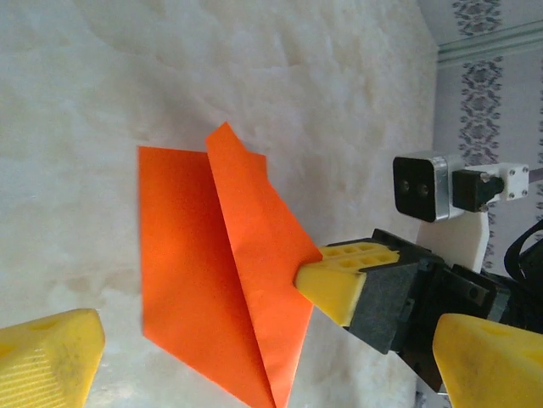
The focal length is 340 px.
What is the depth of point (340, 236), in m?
0.35
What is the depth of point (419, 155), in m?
0.22
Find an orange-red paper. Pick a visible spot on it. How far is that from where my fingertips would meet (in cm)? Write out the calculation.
Where the fingertips would meet: pixel (268, 328), depth ≈ 9.4 cm
Orange-red paper: pixel (219, 258), depth ≈ 21.0 cm
Forward = object depth − fingertip depth = 21.0 − 9.4 = 11.6 cm
Right of the fingertips ≈ -3.0 cm
Down from the fingertips ≈ -0.2 cm
Total distance = √(forward² + right² + down²) = √(11.6² + (-3.0)² + (-0.2)²) = 12.0 cm
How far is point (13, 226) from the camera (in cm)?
12.9
